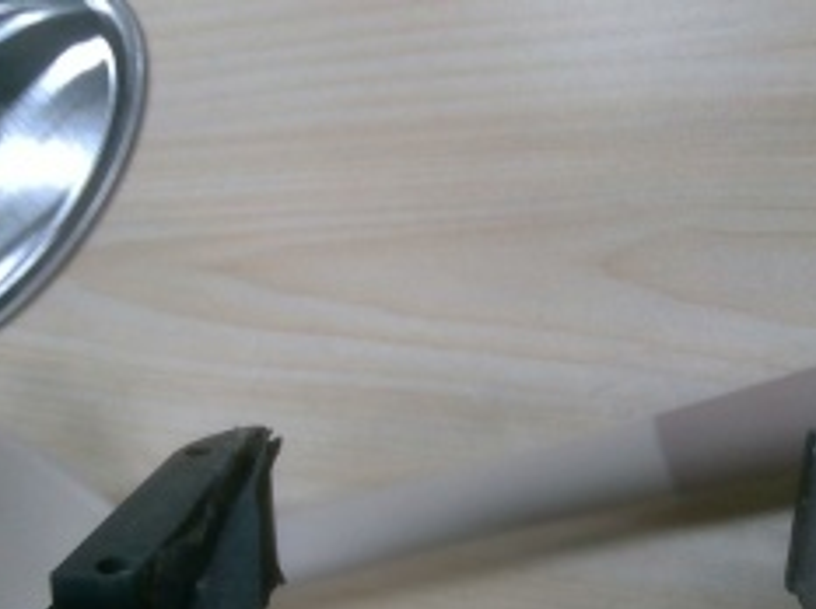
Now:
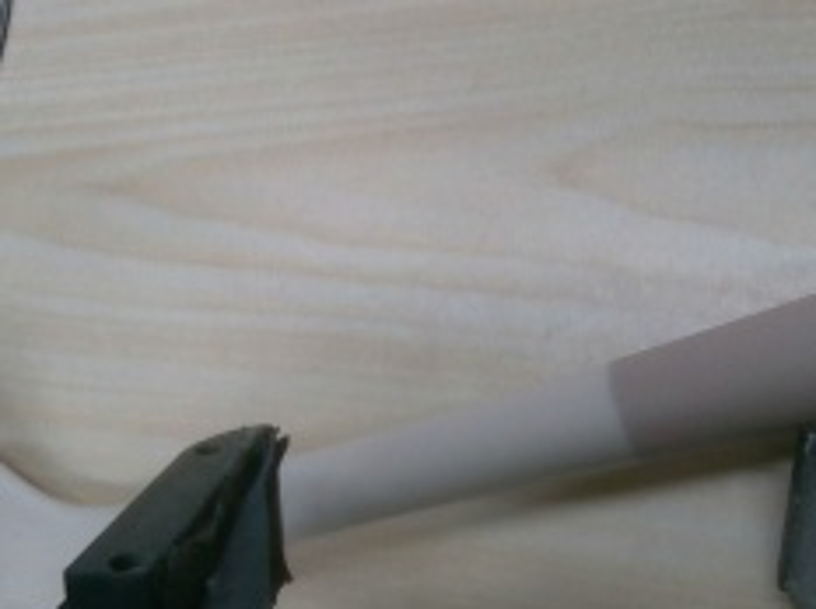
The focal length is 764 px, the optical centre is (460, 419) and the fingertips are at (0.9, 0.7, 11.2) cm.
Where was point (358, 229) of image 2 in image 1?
[433, 306]
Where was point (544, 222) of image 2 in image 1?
[591, 304]
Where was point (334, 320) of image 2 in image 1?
[409, 379]
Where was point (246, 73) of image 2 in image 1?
[341, 181]
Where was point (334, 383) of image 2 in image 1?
[406, 431]
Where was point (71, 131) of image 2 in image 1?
[187, 222]
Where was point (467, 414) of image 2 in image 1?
[529, 450]
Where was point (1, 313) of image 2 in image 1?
[108, 368]
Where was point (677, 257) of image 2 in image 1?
[703, 334]
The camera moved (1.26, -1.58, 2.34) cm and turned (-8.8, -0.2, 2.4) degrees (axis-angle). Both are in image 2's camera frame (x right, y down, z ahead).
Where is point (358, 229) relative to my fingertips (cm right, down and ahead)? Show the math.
Same point in image 1: (433, 306)
Lens distortion: small
Without the rotation = (433, 306) rotated by (8.8, 0.2, -2.4) degrees = (427, 184)
Shift in x = 427 - 358 = 69 px
Pixels from centre = 427 - 460 = -33 px
Depth = (focal length * move right - pixels from centre * move ahead) / shift = (764 * 1.26 - (-33) * 2.34) / 69 = (962.64 - (-77.22)) / 69 = 1039.86 / 69 = 15.1 cm
Right of the camera = (x - centre x) * depth / focal length = (358 - 460) * 15.1 / 764 = -2.0 cm
Down from the camera = (y - centre y) * depth / focal length = (229 - 419) * 15.1 / 764 = -3.8 cm
From the fingertips = (right, down, depth) - fingertips = (-2.0, -3.8, 15.1) - (0.9, 0.7, 11.2) = (-2.9, -4.5, 3.9) cm
Between the fingers? no
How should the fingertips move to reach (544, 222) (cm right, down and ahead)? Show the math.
Same point in image 1: (591, 304)
Lens distortion: small
Without the rotation = (591, 304) rotated by (8.8, 0.2, -2.4) degrees = (591, 174)
Shift in y = 174 - 222 = -48 px
Pixels from centre = 174 - 419 = -245 px
Depth = (focal length * move down - pixels from centre * move ahead) / shift = (764 * (-1.58) - (-245) * 2.34) / (-48) = (-1207.12 - (-573.3)) / (-48) = -633.82 / (-48) = 13.2 cm
Right of the camera = (x - centre x) * depth / focal length = (544 - 460) * 13.2 / 764 = 1.5 cm
Down from the camera = (y - centre y) * depth / focal length = (222 - 419) * 13.2 / 764 = -3.4 cm
From the fingertips = (right, down, depth) - fingertips = (1.5, -3.4, 13.2) - (0.9, 0.7, 11.2) = (0.6, -4.1, 2.0) cm
Between the fingers? no
